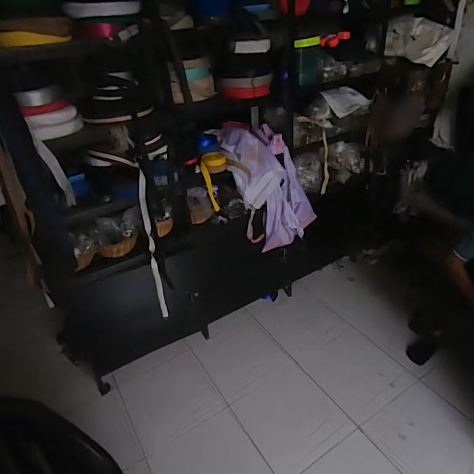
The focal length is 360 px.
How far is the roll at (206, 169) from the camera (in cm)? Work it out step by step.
Endpoints: (215, 151), (215, 212)
Real size ≈ 26.6 cm
Size in pixels = 212 - 151 = 61 px
Depth = focal length × real size / size in pixels = 360 × 26.6 / 61 = 157.0 cm
